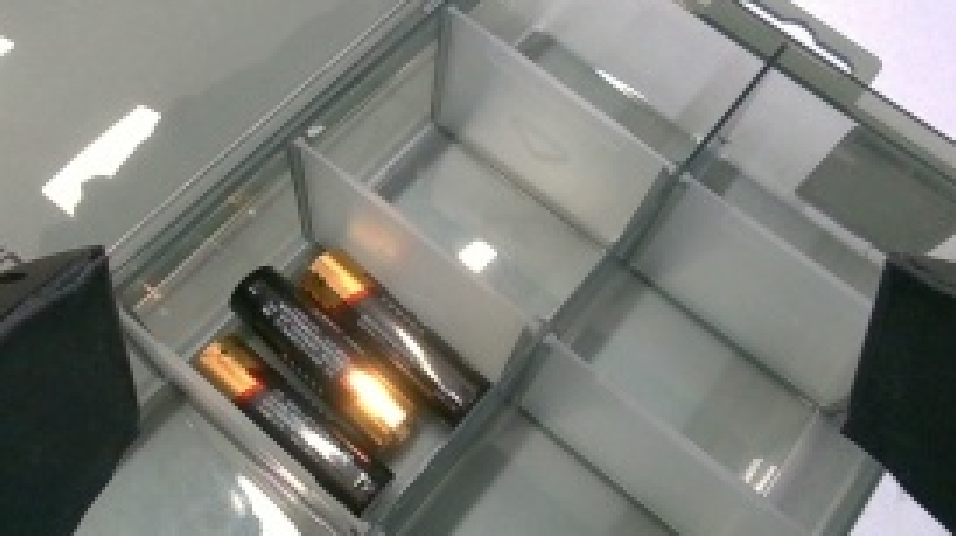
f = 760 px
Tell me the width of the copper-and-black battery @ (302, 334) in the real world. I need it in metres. Approx. 0.014 metres
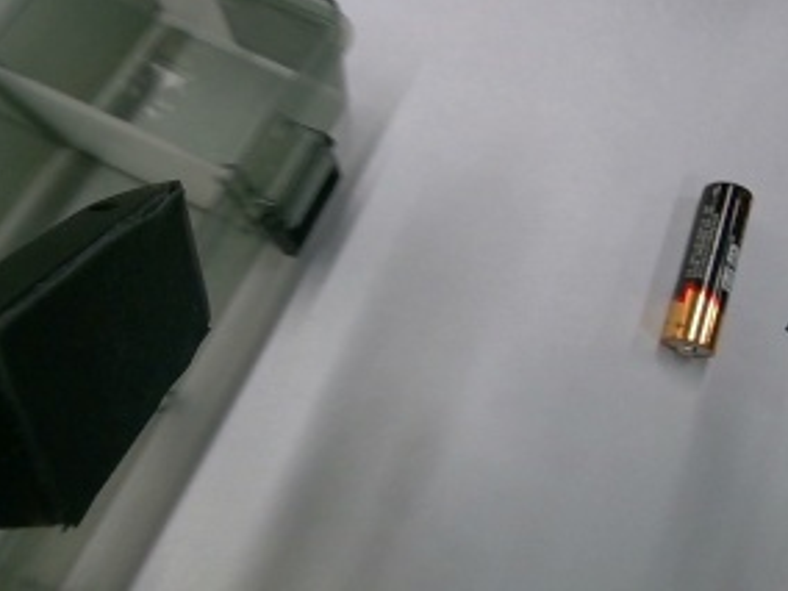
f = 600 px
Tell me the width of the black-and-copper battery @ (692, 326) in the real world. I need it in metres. Approx. 0.014 metres
